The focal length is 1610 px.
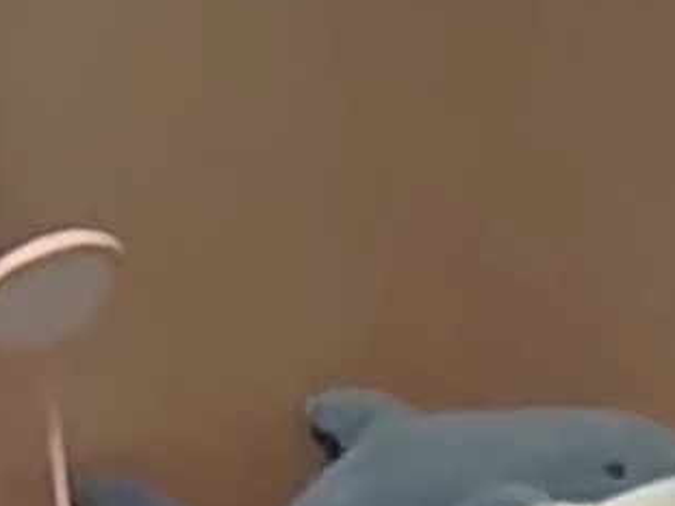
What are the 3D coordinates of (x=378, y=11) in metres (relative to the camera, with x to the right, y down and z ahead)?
(0.040, -0.236, 1.584)

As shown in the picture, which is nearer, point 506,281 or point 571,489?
point 571,489

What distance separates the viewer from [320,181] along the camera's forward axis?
60.62 inches

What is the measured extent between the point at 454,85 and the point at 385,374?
0.302 meters

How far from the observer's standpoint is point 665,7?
1.824m

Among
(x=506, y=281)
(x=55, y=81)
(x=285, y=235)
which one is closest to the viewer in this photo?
(x=55, y=81)

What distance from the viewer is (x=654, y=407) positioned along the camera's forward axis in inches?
72.61

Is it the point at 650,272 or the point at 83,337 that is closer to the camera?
the point at 83,337

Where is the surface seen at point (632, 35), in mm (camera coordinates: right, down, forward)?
(320, -237, 1799)

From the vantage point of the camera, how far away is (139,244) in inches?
57.17

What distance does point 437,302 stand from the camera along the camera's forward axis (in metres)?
1.656

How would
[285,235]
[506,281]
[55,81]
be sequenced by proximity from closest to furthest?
[55,81] < [285,235] < [506,281]

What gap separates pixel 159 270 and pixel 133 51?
20.0 cm

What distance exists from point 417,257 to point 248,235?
206mm

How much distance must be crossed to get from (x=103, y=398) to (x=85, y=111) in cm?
25.6

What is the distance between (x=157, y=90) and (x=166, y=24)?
2.30 inches

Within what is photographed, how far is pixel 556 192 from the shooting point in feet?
5.741

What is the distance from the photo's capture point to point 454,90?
1.655 m

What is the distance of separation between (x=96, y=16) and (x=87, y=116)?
8.8 centimetres

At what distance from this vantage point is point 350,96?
5.075ft

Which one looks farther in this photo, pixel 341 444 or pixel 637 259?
pixel 637 259

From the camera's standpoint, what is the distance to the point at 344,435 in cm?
156.3

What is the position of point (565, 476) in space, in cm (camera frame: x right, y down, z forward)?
(20.0, 19.7, 145.5)
